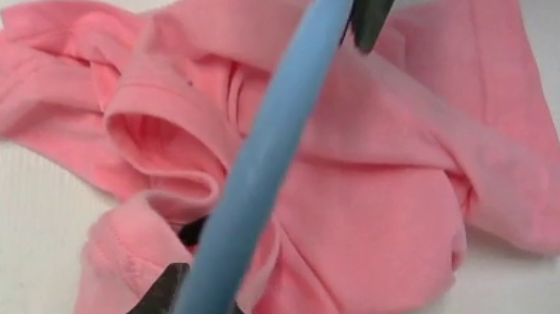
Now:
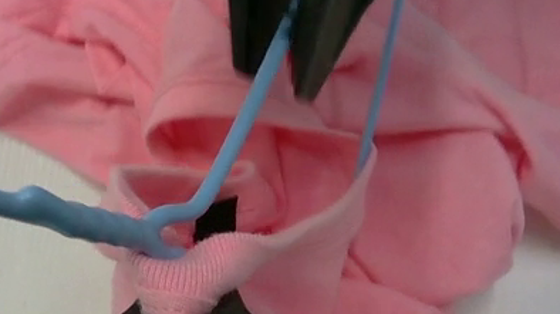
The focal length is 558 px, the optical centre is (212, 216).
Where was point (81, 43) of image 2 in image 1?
[87, 62]
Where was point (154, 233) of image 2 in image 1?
moved
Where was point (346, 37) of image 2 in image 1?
moved
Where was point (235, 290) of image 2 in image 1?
on the gripper
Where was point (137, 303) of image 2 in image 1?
on the gripper
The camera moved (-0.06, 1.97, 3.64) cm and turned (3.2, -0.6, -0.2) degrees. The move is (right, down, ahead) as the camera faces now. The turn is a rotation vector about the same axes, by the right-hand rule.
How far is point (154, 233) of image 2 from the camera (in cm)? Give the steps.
In image 1: it moved, so can't triangulate
Estimated depth ≈ 11.0 cm
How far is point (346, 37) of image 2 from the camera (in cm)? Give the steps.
In image 1: it moved, so can't triangulate
Estimated depth ≈ 12.9 cm
